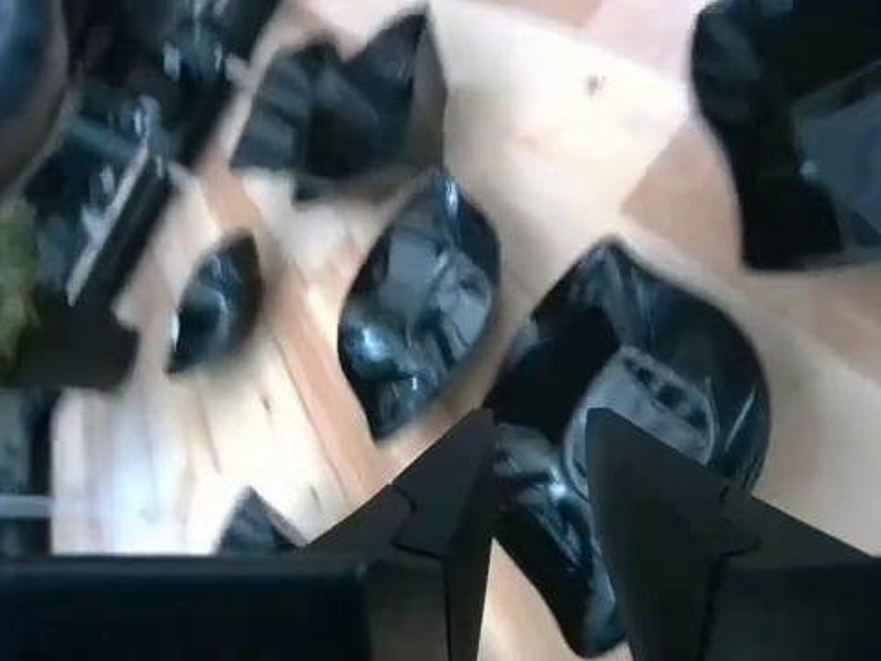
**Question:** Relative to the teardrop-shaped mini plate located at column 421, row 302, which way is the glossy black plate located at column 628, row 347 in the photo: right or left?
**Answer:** right

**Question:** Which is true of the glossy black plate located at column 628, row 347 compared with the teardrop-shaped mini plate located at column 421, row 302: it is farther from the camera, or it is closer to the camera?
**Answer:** closer

